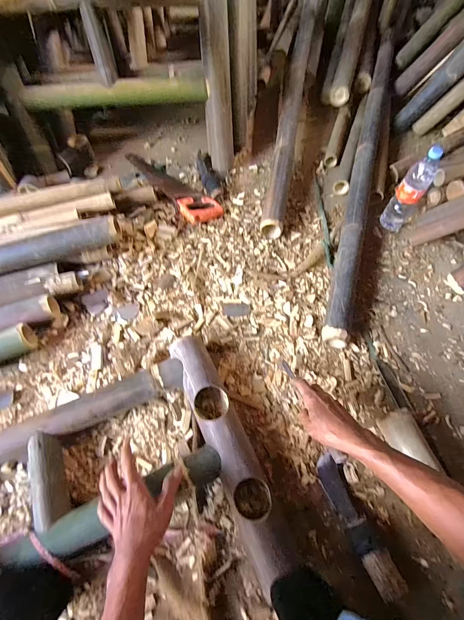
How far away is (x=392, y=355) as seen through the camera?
713 millimetres

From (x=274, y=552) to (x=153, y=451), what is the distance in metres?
0.292

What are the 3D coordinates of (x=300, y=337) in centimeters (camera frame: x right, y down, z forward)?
(17.0, 7.0, 74.2)

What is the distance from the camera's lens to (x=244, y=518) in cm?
49.3

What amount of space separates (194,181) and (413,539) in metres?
1.113

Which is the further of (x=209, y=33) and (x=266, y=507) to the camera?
(x=209, y=33)

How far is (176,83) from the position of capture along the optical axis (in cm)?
95.7

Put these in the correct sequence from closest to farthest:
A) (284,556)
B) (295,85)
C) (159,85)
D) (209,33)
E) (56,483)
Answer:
1. (284,556)
2. (56,483)
3. (209,33)
4. (159,85)
5. (295,85)

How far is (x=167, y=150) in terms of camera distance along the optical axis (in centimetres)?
117.4

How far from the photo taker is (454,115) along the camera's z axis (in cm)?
113.5

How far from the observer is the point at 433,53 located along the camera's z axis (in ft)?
3.766

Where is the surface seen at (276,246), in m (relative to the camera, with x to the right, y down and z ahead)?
(0.134, -0.188, 0.906)

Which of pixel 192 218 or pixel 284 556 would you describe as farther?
pixel 192 218

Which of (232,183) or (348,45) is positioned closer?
(232,183)

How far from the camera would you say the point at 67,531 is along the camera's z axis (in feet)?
1.604

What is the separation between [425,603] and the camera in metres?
0.471

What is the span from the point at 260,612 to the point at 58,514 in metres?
0.379

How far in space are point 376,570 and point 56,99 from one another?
1380 millimetres

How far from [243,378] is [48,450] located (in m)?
0.408

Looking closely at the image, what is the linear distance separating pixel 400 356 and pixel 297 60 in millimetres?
1210

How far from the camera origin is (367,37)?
134.8 cm

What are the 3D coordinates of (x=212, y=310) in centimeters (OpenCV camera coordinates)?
(-4.9, 0.2, 78.8)

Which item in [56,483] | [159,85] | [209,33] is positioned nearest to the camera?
[56,483]
